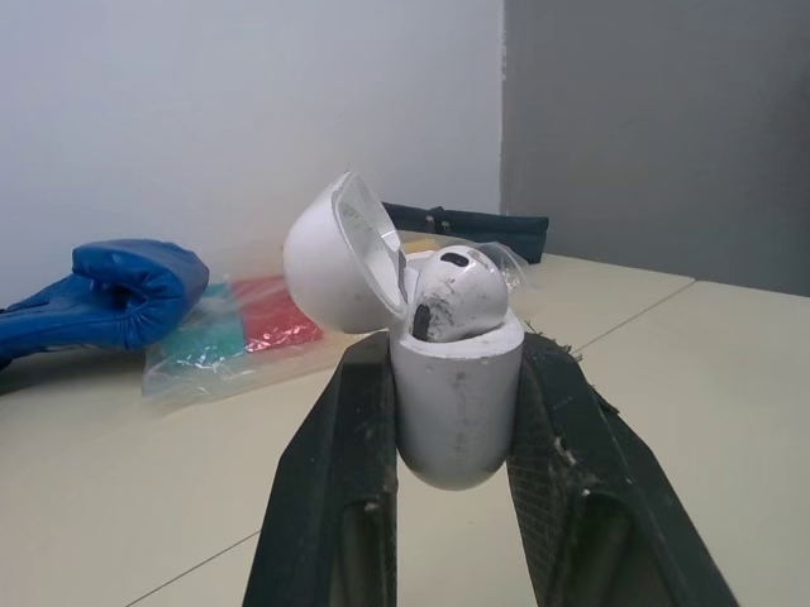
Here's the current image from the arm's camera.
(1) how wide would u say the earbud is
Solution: 14 mm
